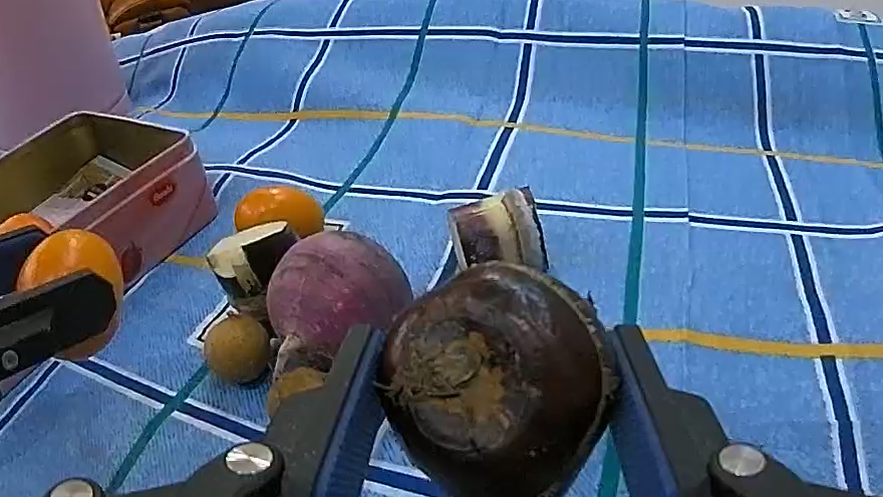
Scanning the photo from the right edge inward, does the lilac canister show up later than the dark brown round fruit at (496, 377)?
Answer: Yes
In image pixel coordinates, with x growing rightward, does the lilac canister have a larger x value than the dark brown round fruit at (496, 377)?
Answer: No
